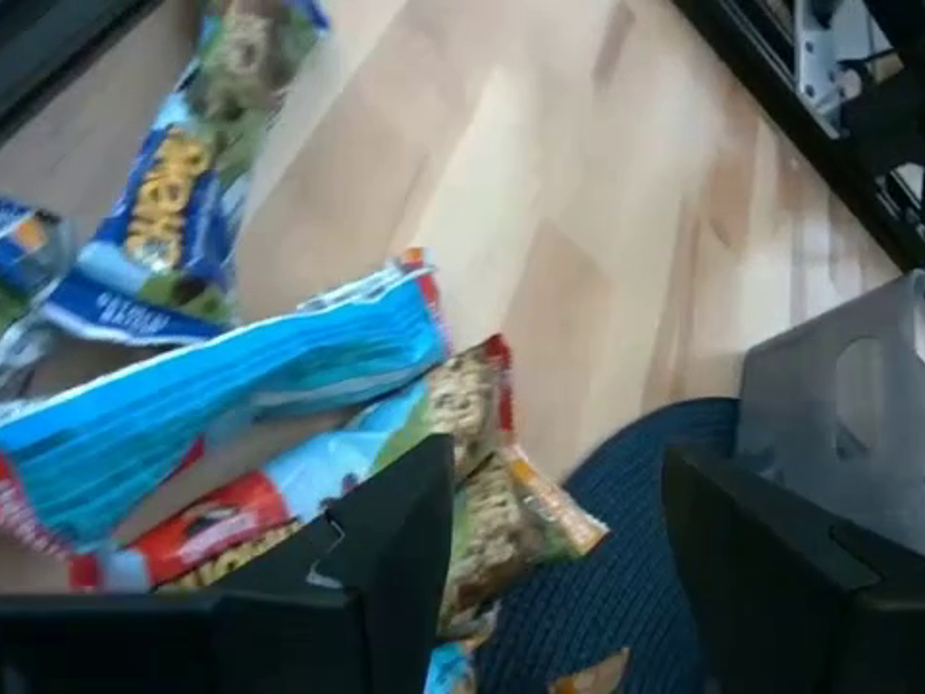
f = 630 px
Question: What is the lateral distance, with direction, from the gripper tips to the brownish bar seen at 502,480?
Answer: 1.1 cm left

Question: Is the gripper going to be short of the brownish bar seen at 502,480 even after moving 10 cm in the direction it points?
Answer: Nope

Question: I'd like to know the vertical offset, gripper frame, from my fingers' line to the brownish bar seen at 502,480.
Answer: 4.1 cm down

